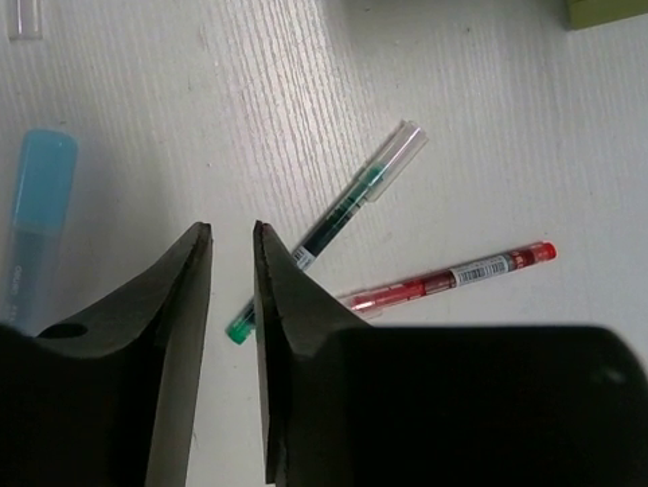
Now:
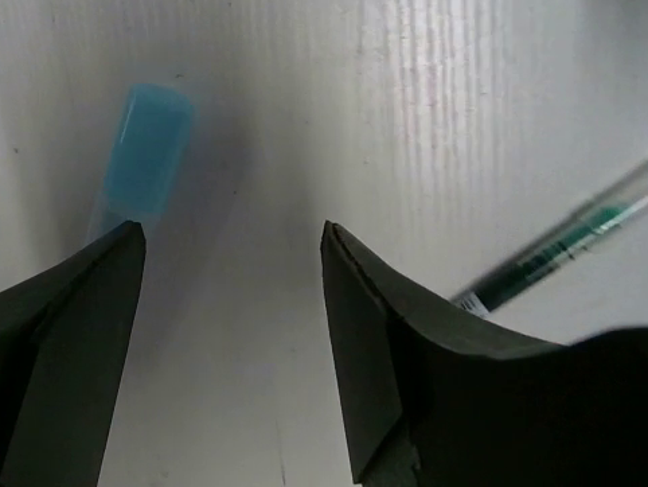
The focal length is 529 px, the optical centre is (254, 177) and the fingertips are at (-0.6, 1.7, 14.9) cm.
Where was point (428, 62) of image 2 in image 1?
[237, 89]
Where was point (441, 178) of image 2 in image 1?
[262, 167]
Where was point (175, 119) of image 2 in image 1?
[63, 153]
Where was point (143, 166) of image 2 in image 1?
[42, 191]
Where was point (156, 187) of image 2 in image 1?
[55, 205]
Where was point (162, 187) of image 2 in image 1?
[60, 205]
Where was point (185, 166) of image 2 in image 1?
[76, 187]
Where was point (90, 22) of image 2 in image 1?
out of view
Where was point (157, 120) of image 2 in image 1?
[50, 156]
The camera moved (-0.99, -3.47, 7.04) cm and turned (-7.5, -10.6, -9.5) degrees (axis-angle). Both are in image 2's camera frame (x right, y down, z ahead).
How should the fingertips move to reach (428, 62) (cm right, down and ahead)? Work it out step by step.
Same point in image 1: (237, 89)
Lens distortion: small
Corrected for the turn = (237, 89) rotated by (7.5, 10.6, 9.5) degrees = (358, 21)
Disparity in x = 358 - 428 = -70 px
Pixels from centre = 358 - 254 = 104 px
Depth = (focal length · move right - pixels from centre · move ahead) / disparity = (529 · (-0.99) - 104 · 7.04) / (-70) = (-523.71 - 732.16) / (-70) = -1255.87 / (-70) = 17.9 cm
Right of the camera = (x - centre x) · depth / focal length = (428 - 254) · 17.9 / 529 = 5.9 cm
Down from the camera = (y - centre y) · depth / focal length = (62 - 177) · 17.9 / 529 = -3.9 cm
From the fingertips = (right, down, depth) - fingertips = (5.9, -3.9, 17.9) - (-0.6, 1.7, 14.9) = (6.5, -5.6, 3.0) cm
Would closing now pinch that exact spot? no
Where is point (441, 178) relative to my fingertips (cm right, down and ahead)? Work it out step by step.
Same point in image 1: (262, 167)
Lens distortion: small
Corrected for the turn = (262, 167) rotated by (7.5, 10.6, 9.5) degrees = (369, 106)
Disparity in x = 369 - 441 = -72 px
Pixels from centre = 369 - 254 = 115 px
Depth = (focal length · move right - pixels from centre · move ahead) / disparity = (529 · (-0.99) - 115 · 7.04) / (-72) = (-523.71 - 809.6) / (-72) = -1333.31 / (-72) = 18.5 cm
Right of the camera = (x - centre x) · depth / focal length = (441 - 254) · 18.5 / 529 = 6.5 cm
Down from the camera = (y - centre y) · depth / focal length = (178 - 177) · 18.5 / 529 = 0.0 cm
From the fingertips = (right, down, depth) - fingertips = (6.5, 0.0, 18.5) - (-0.6, 1.7, 14.9) = (7.1, -1.7, 3.6) cm
Would closing now pinch that exact spot? no
